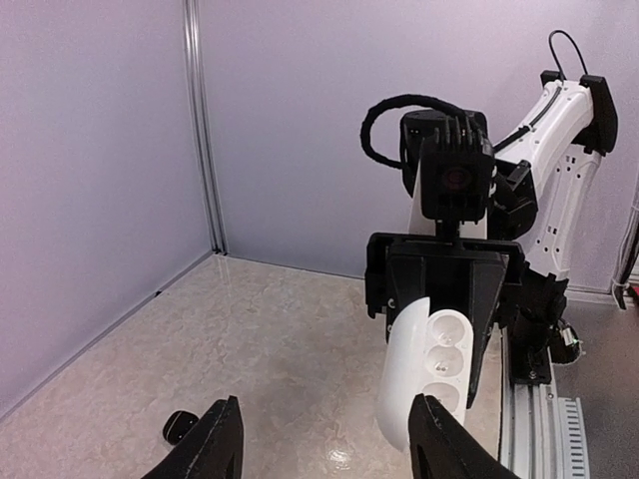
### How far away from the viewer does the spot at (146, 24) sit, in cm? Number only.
61.4

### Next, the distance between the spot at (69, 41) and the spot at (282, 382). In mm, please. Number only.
707

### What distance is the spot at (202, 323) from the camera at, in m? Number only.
0.640

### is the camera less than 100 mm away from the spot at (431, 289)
nope

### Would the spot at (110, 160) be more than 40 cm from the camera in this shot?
yep

